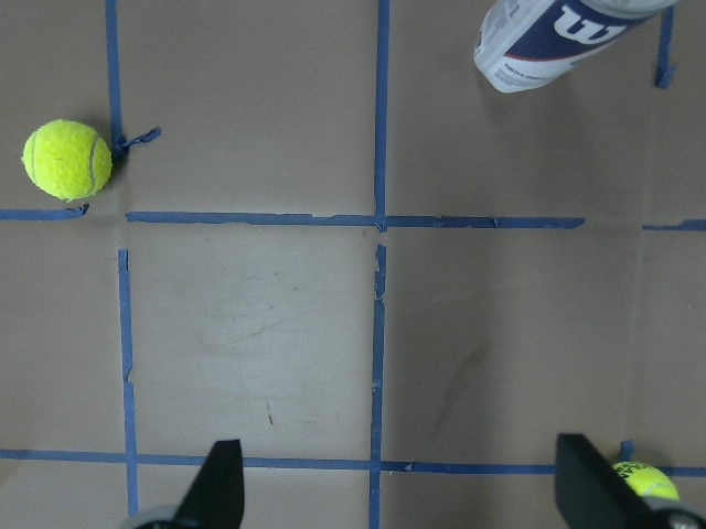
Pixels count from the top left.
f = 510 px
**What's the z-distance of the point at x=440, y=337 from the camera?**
~48.3 cm

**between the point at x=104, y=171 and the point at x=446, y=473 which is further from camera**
the point at x=446, y=473

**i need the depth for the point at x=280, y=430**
~50.0 cm

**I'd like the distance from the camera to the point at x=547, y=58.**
~33.4 cm

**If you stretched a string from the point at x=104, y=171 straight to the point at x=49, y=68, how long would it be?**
~11.6 cm

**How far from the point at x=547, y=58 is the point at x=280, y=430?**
~39.5 cm

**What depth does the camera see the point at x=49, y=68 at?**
~45.7 cm

